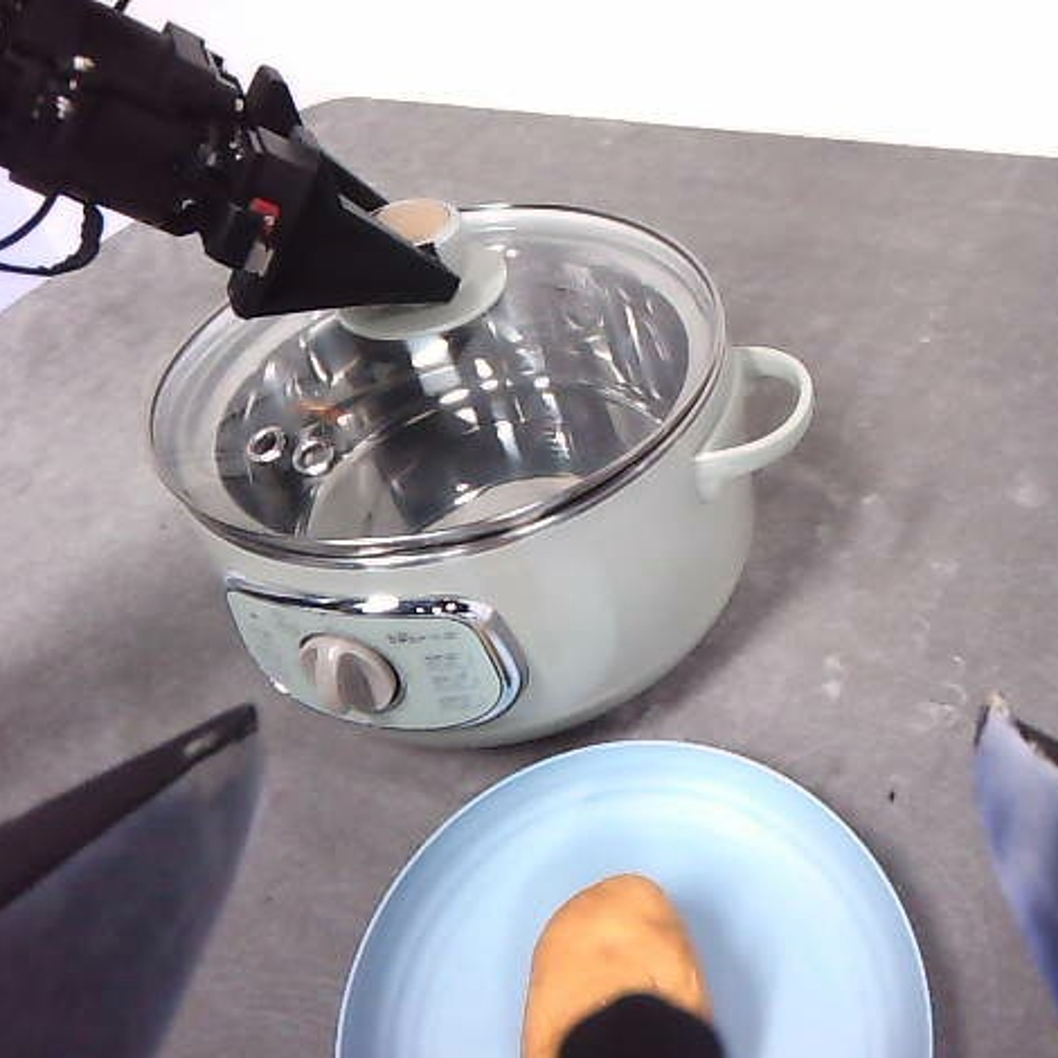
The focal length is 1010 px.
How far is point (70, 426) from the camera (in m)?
0.68
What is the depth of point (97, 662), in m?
0.52
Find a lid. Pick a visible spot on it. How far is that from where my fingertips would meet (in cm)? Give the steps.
Where the fingertips would meet: pixel (622, 732), depth ≈ 13.4 cm
Lid: pixel (392, 428), depth ≈ 52.5 cm
Forward = object depth - fingertip depth = 52.5 - 13.4 = 39.1 cm
Right of the fingertips ≈ -11.9 cm
Down from the fingertips ≈ -8.2 cm
Distance = √(forward² + right² + down²) = √(39.1² + (-11.9)² + (-8.2)²) = 41.7 cm
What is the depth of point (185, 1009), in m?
0.39
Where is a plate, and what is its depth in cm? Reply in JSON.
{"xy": [802, 939], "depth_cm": 36.8}
